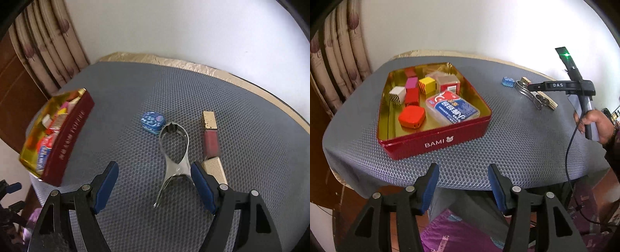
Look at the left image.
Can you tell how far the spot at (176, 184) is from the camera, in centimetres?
14.5 centimetres.
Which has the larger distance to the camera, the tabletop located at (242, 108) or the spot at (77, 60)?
The spot at (77, 60).
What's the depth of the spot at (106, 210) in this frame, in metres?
0.135 metres.
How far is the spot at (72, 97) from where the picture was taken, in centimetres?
26.0 centimetres.
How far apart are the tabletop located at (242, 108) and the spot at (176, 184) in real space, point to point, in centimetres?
20.3 centimetres.
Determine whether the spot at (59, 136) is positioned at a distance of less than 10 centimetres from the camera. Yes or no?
No.
